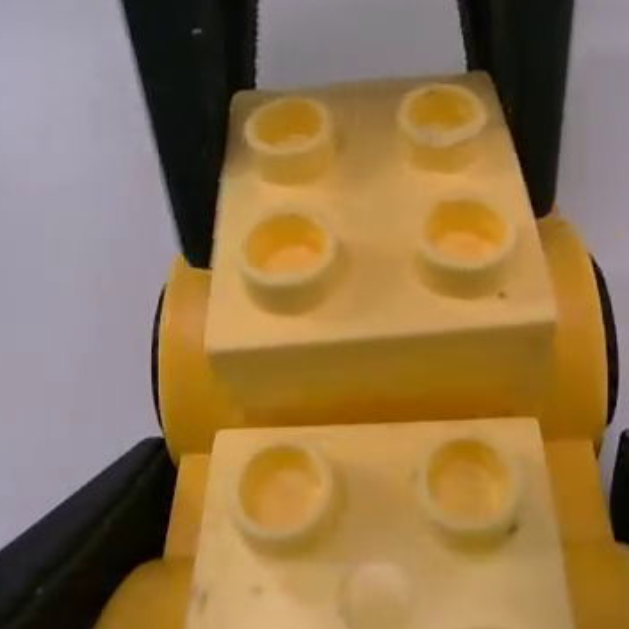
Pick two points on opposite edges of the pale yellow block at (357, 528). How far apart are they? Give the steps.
True size ≈ 3.1 cm
Opposite edges: (202, 528), (556, 528)
Size in the image = 556 - 202 = 354 px
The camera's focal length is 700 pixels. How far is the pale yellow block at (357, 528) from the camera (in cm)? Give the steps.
Distance = focal length * true size / size in the image = 700 * 3.1 / 354 = 6.1 cm
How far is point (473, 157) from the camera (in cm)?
7.5
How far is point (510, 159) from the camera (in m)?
0.07
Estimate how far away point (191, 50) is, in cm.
7.3
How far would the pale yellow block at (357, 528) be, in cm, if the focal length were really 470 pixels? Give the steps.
Distance = focal length * true size / size in the image = 470 * 3.1 / 354 = 4.1 cm
